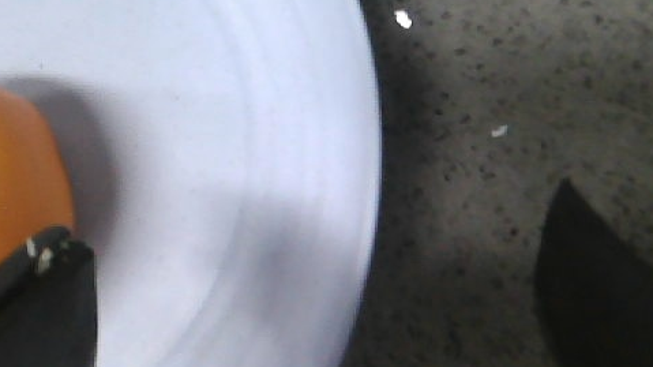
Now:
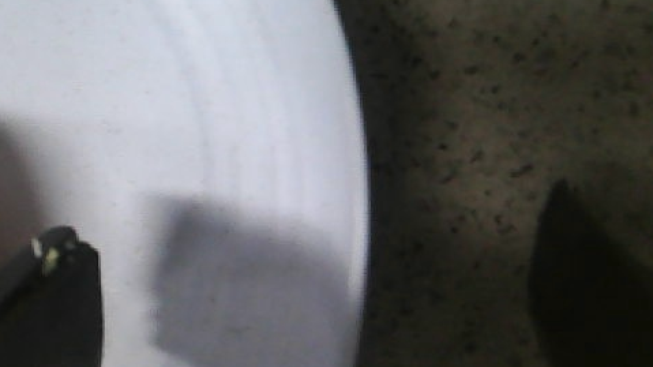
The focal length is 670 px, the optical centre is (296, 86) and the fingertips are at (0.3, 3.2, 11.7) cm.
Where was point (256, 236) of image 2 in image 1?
[285, 204]
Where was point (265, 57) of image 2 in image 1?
[298, 40]
